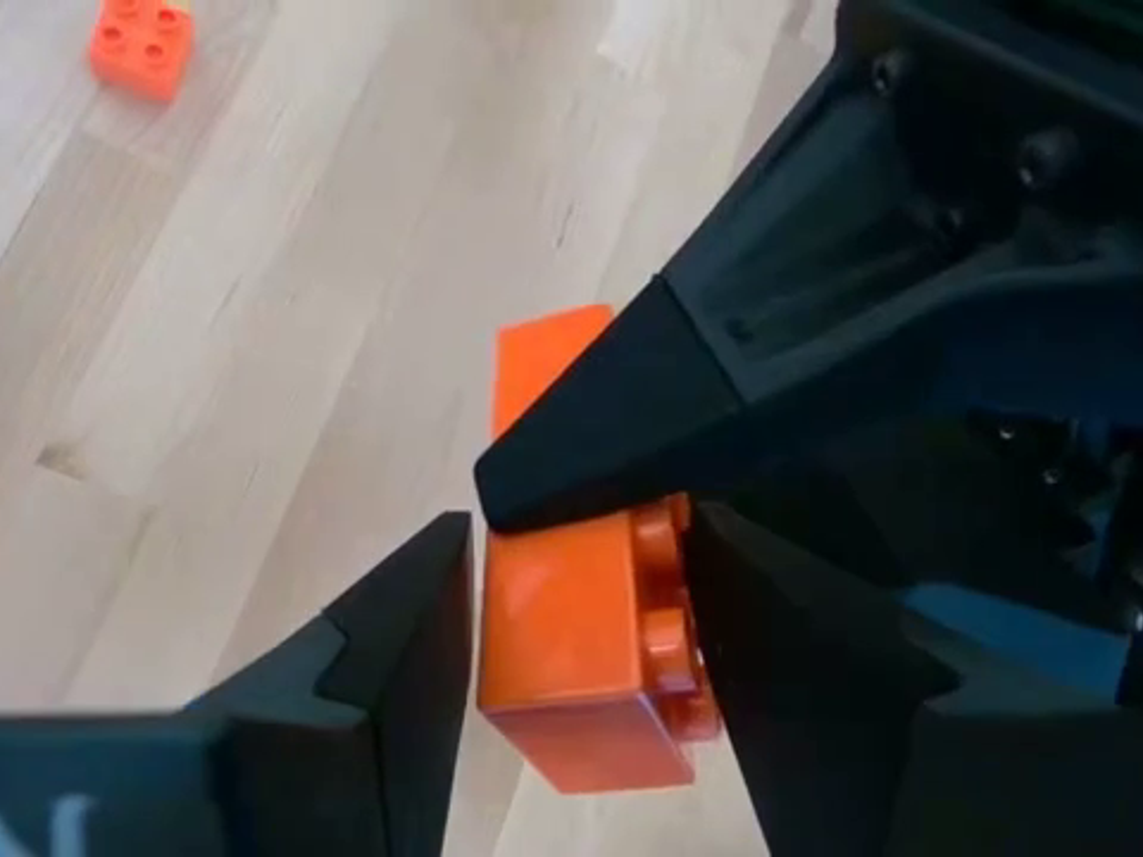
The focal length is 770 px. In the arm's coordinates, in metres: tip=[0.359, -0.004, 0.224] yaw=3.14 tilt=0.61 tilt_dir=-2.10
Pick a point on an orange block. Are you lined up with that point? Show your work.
Orange block: pixel (563, 632)
Where the gripper would land if lowered straight down: (574, 558)
Gap right in the image: about -0.008 m
Gap up in the image: about -0.009 m
Image right, in the arm's axes = (cos(yaw), sin(yaw)) = (cos(3.14), sin(3.14)) = (-1.000, 0.002)
Image up, in the arm's axes = (-sin(yaw), cos(yaw)) = (-0.002, -1.000)
Move = gap right * image right + gap up * image up = -0.008 * (-1.000, 0.002) + (-0.009) * (-0.002, -1.000) = (0.008, 0.009) m
Target = tip + move = (0.359, -0.004) + (0.008, 0.009) = (0.367, 0.005) m
Length of the move = sqrt(0.008^2 + 0.009^2) = 0.012 m
Lined up (within 0.02 m)? 0.012 < 0.02, so yes
